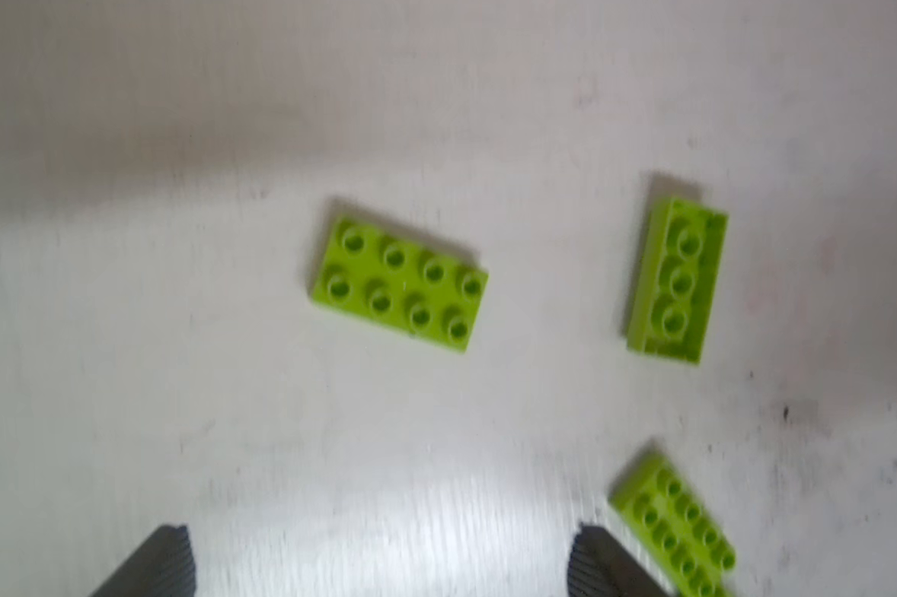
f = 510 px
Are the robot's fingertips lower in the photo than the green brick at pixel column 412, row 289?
Yes.

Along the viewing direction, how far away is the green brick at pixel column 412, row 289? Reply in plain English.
188 millimeters.

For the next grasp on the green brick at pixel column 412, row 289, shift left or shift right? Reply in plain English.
From what I can see, right.

